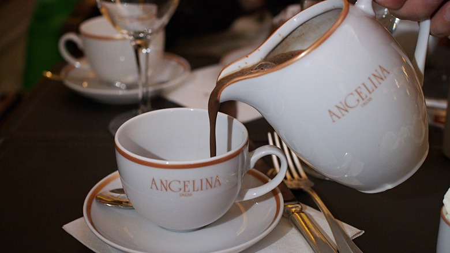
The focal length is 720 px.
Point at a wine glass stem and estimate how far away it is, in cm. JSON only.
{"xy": [142, 73], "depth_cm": 84.6}
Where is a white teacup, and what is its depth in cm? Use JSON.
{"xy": [187, 167], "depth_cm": 51.8}
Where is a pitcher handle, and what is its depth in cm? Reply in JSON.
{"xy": [421, 49], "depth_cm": 55.1}
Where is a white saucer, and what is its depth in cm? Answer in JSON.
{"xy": [128, 95], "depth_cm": 80.4}
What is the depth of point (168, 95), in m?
0.838
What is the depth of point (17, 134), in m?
0.721
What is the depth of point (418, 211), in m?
0.595
